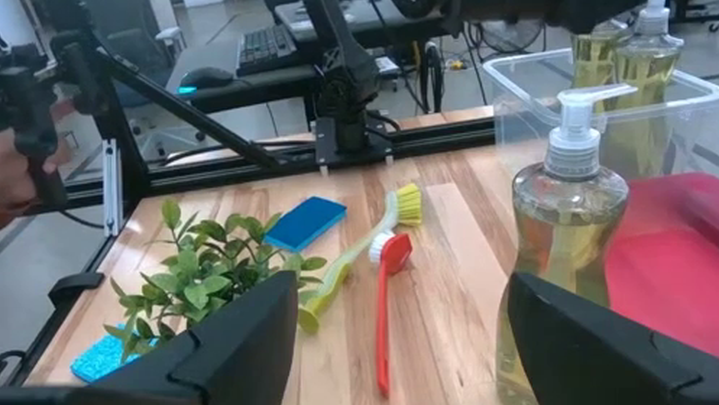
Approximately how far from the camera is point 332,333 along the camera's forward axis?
1.523 feet

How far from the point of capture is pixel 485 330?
0.439 metres

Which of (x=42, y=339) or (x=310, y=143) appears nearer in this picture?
(x=42, y=339)

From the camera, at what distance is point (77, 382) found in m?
0.444

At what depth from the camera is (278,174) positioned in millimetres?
757

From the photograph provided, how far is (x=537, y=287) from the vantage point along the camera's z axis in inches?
3.74

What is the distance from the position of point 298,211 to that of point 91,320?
11.17 inches

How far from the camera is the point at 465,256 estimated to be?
1.765 ft

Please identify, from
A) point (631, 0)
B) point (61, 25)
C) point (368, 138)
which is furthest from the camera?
point (368, 138)

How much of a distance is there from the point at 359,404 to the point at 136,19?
3.335m

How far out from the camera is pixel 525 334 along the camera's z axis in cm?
9.6

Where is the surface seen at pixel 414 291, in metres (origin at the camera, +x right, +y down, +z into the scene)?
(0.059, 0.096, 0.502)

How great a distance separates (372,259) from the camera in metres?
0.539

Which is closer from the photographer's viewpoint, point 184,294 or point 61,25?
point 184,294

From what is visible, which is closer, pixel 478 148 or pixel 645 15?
pixel 645 15

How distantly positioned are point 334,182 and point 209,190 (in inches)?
7.90

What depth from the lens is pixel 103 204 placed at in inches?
29.38

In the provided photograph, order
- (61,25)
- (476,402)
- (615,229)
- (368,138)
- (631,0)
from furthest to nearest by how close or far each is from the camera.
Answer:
(368,138) → (61,25) → (631,0) → (476,402) → (615,229)

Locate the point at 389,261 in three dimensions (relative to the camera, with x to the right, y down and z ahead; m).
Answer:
(0.034, 0.066, 0.525)

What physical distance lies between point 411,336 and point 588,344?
0.388 metres

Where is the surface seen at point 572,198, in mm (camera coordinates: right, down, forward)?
(118, -2, 258)

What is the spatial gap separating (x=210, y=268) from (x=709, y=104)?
50.4cm
